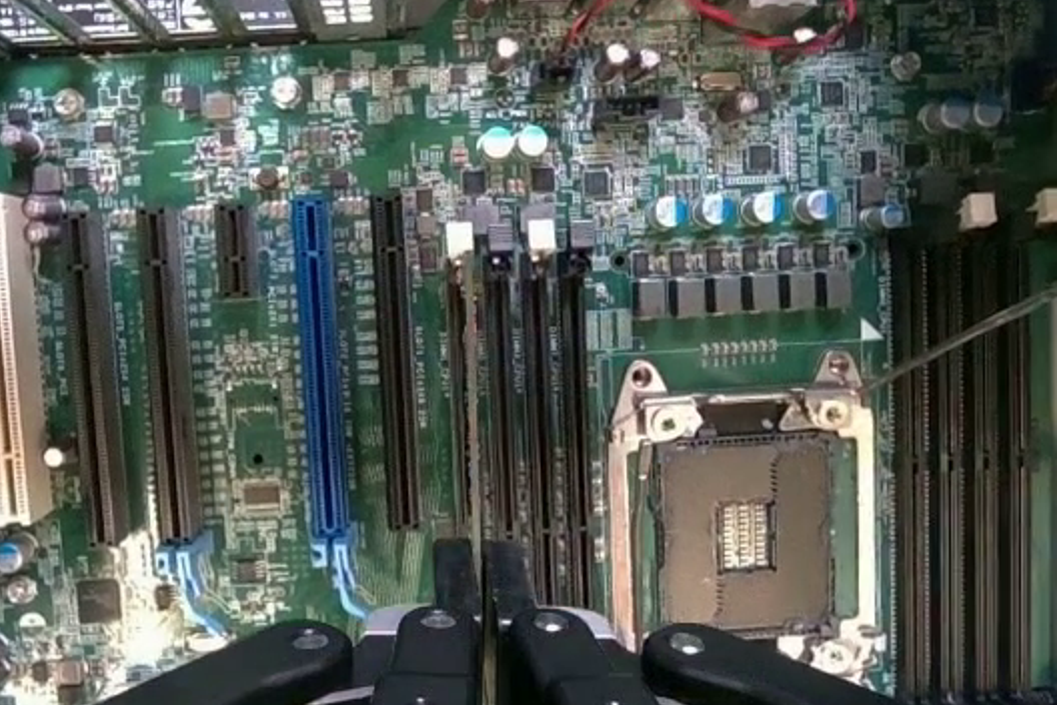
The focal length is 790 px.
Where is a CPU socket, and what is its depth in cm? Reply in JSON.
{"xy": [747, 525], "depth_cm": 22.4}
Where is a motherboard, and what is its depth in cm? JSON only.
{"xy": [257, 455], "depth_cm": 22.0}
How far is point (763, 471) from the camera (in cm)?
22.2
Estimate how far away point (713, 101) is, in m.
0.217
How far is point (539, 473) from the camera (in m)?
0.219
